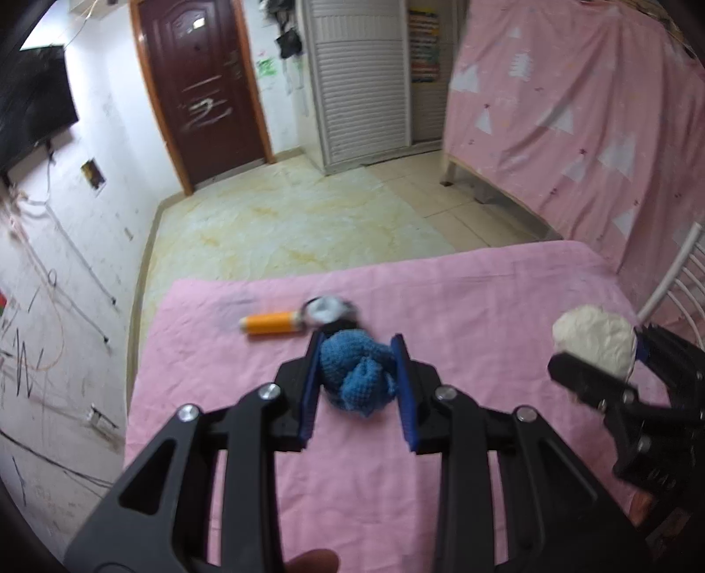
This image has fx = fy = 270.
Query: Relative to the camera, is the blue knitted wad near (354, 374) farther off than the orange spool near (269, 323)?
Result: No.
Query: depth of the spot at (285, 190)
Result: 74.9 inches.
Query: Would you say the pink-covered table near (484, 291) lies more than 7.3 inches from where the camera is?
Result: Yes.
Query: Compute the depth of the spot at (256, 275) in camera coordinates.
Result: 53.4 inches.
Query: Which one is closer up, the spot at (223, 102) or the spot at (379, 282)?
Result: The spot at (379, 282).
